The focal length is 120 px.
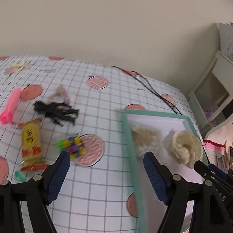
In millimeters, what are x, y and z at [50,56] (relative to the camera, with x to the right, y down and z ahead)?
(-250, -237, 379)

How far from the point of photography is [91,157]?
0.699 ft

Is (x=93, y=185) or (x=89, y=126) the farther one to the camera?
(x=89, y=126)

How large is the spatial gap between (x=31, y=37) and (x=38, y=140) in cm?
47.4

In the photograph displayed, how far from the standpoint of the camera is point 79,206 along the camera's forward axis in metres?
0.151

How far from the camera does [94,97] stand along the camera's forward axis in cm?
31.3

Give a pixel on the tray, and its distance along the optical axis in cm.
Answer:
[130,144], 22.9 cm

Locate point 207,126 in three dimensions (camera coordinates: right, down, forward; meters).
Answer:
(0.394, 0.037, 0.415)

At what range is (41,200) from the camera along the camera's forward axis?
0.151 ft

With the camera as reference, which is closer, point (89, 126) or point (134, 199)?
point (134, 199)

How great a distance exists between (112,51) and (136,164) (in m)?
0.422

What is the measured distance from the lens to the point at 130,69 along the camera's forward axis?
0.499 metres

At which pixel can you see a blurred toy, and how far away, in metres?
(73, 146), 0.179 metres

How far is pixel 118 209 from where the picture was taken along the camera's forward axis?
16.6 cm

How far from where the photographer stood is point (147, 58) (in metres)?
0.456

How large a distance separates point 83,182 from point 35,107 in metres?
0.179

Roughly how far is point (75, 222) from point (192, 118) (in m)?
0.477

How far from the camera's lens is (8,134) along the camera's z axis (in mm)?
177

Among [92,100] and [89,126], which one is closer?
[89,126]
